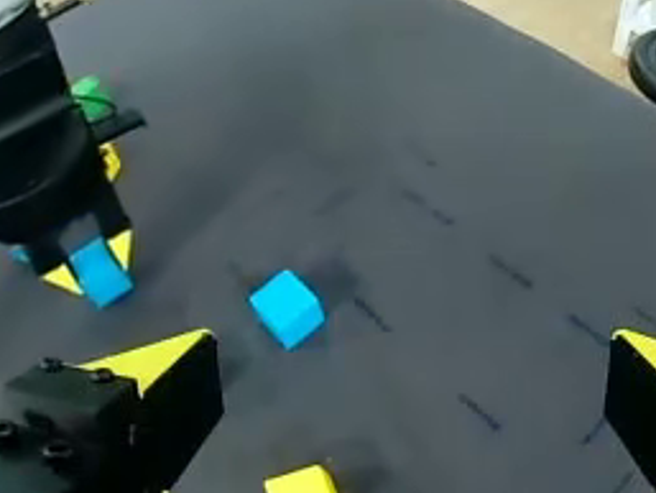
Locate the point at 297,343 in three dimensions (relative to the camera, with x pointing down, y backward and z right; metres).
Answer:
(0.059, -0.327, -0.020)

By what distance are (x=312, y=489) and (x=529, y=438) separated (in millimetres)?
120

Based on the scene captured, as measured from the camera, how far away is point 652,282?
1.003ft

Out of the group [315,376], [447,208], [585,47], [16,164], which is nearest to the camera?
[16,164]

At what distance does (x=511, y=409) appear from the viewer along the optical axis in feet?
0.932

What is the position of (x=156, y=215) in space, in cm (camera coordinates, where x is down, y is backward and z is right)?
(-2.0, -41.1, -13.5)

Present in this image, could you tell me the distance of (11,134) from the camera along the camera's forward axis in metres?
0.216

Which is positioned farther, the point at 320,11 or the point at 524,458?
the point at 320,11

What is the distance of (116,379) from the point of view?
0.084 meters

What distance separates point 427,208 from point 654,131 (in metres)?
0.203

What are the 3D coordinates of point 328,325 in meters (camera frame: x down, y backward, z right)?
(0.049, -0.336, -0.001)

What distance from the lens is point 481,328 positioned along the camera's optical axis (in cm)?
31.6

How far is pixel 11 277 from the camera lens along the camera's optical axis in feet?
1.310

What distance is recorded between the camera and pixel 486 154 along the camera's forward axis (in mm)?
392

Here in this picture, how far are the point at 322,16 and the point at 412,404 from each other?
410 mm

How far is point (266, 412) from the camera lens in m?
0.310

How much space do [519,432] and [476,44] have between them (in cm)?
35.5

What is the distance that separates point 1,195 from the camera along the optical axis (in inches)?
7.91

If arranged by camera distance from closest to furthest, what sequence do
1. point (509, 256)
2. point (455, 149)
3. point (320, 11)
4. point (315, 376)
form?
point (315, 376) → point (509, 256) → point (455, 149) → point (320, 11)

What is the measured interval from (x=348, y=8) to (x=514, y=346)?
0.398m

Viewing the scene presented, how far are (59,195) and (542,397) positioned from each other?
0.266 meters

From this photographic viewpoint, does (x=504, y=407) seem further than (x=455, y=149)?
No

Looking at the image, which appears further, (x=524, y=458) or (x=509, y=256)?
(x=509, y=256)
